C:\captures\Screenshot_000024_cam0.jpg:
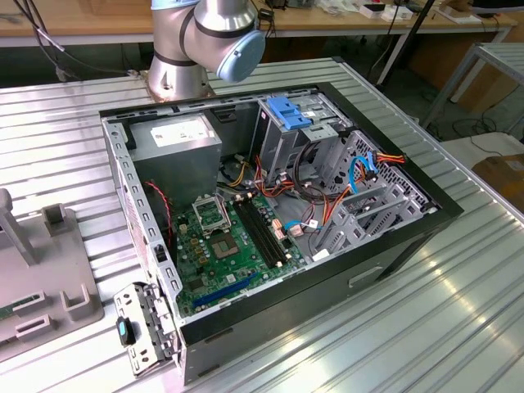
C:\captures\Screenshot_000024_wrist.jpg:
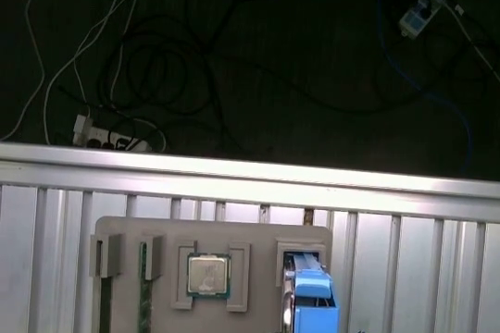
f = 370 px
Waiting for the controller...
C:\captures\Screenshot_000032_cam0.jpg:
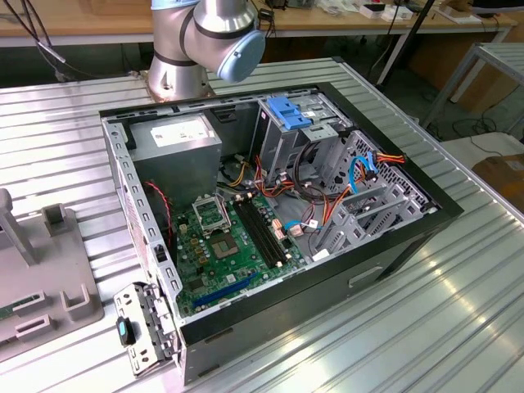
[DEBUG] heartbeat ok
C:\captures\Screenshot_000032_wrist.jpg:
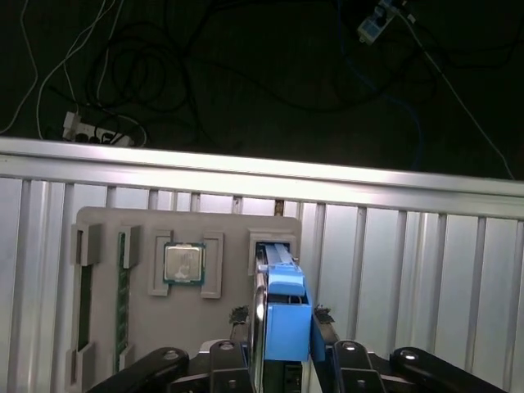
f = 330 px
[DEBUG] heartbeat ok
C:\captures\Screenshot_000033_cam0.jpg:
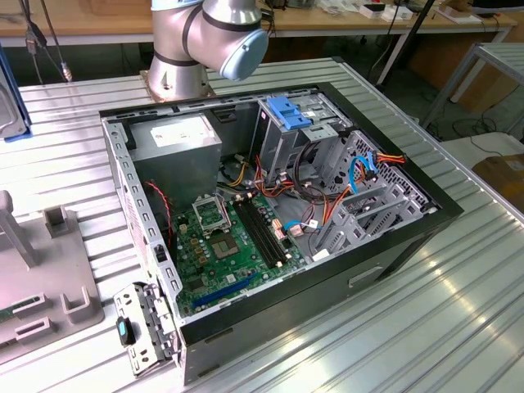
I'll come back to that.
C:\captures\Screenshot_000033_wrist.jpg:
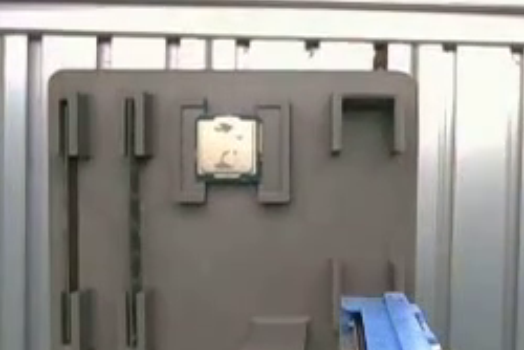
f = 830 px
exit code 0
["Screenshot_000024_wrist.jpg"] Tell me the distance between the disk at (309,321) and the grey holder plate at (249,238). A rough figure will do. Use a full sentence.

The real-world distance between the disk at (309,321) and the grey holder plate at (249,238) is approximately 16 centimeters.

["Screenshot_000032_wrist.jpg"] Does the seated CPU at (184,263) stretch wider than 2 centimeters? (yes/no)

Yes.

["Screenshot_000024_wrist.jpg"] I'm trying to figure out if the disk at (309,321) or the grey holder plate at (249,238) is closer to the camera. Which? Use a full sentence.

Of the disk at (309,321) and the grey holder plate at (249,238), the shallower in depth is the disk.

